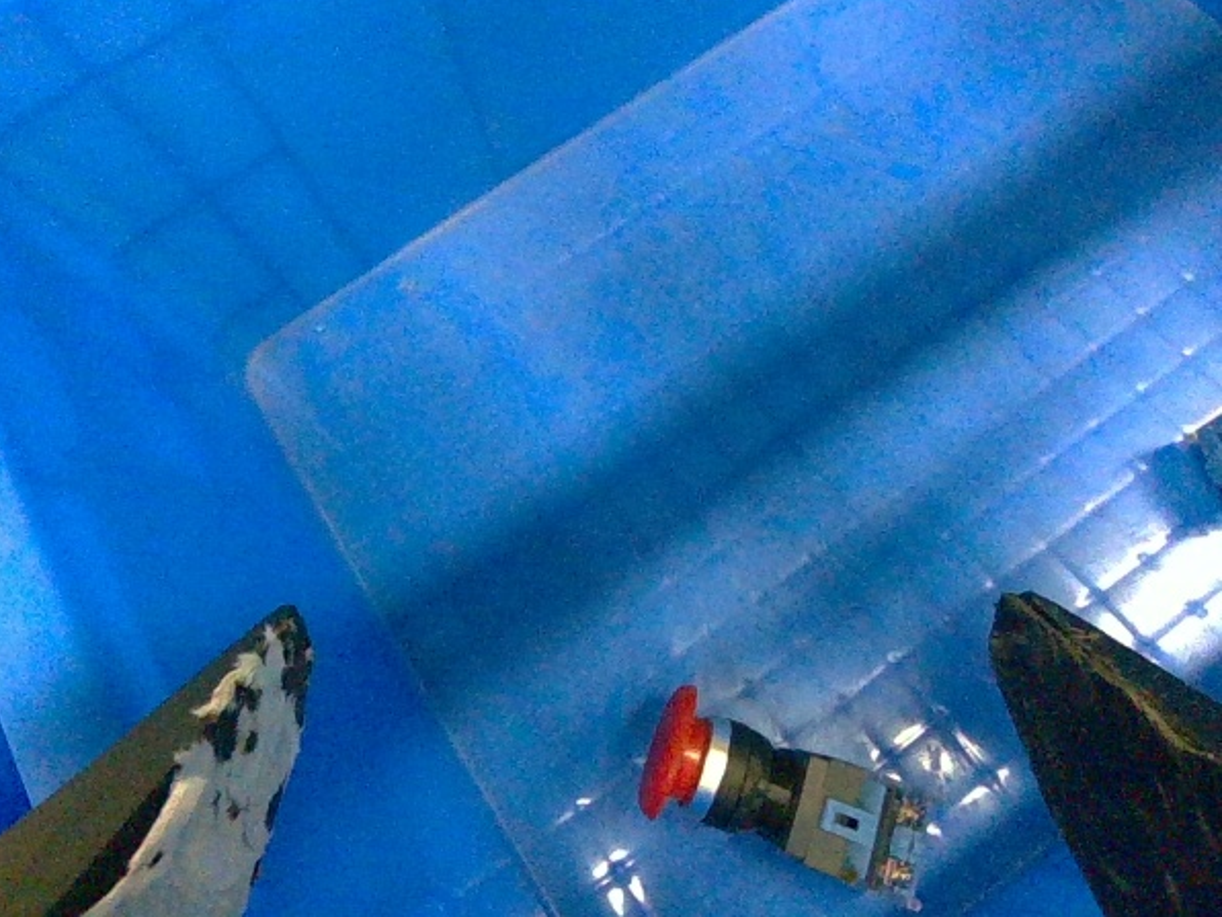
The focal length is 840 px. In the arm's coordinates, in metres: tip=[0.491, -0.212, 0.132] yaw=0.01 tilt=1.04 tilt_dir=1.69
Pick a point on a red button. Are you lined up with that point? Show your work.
Red button: pixel (681, 737)
Where the gripper would land if lowered straight down: (723, 776)
Offset right in the picture ≈ -0.010 m
Offset up in the picture ≈ 0.010 m
Picture right, in the arm's axes = (cos(yaw), sin(yaw)) = (cos(0.01), sin(0.01)) = (1.000, 0.010)
Picture up, in the arm's axes = (-sin(yaw), cos(yaw)) = (-0.010, 1.000)
Move = offset right × picture right + offset up × picture up = -0.010 × (1.000, 0.010) + 0.010 × (-0.010, 1.000) = (-0.010, 0.010) m
Target = tip + move = (0.491, -0.212) + (-0.010, 0.010) = (0.481, -0.202) m
Distance to move = √((-0.010)² + 0.010²) = 0.014 m
Lined up (within 0.02 m)? 0.014 < 0.02, so yes
